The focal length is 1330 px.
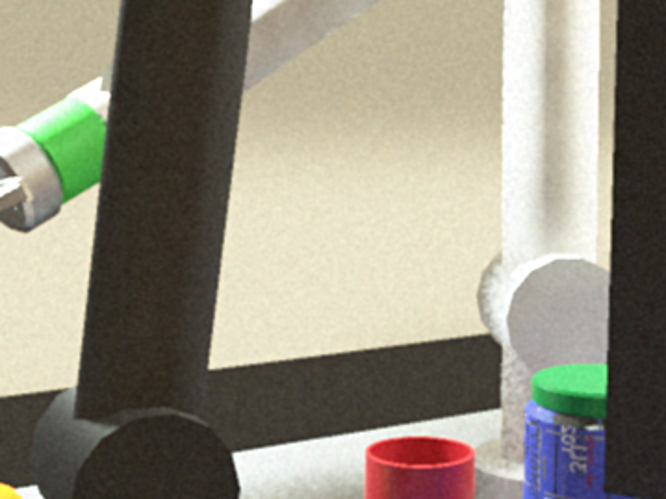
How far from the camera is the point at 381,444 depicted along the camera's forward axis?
908 millimetres

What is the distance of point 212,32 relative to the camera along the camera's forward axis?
2.116 ft

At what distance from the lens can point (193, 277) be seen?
65.8 centimetres

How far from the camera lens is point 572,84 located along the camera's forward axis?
3.155ft

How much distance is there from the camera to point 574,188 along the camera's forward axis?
0.973 meters

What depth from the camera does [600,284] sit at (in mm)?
969
